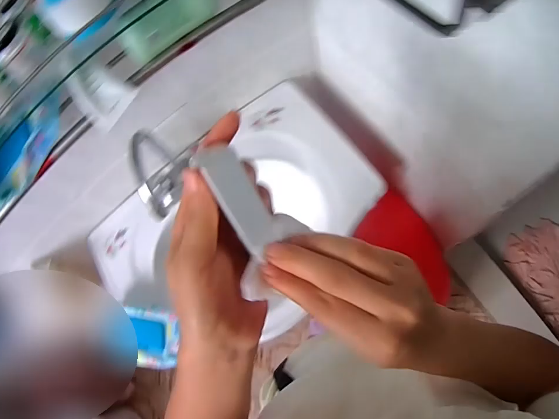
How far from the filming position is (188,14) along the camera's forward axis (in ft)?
1.235

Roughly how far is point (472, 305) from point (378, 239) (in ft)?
2.792

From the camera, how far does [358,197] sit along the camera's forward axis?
26.40 inches

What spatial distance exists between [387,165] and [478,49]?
1.696 ft

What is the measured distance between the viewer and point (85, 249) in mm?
844

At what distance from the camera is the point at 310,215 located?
709mm

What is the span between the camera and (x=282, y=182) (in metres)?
0.730

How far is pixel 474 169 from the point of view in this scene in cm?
48.7

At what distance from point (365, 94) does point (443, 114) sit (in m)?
0.245

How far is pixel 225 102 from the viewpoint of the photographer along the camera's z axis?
2.364 feet

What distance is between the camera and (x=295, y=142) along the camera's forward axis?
0.725m

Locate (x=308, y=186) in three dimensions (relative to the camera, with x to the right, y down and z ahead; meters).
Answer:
(0.057, -0.046, 0.707)

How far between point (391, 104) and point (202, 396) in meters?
0.568

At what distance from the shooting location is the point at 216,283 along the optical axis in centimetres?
21.0

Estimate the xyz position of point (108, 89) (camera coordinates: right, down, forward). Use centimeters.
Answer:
(-21.4, -13.9, 38.6)

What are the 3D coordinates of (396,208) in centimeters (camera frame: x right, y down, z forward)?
(27.0, 0.0, 79.8)

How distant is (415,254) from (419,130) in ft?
1.115
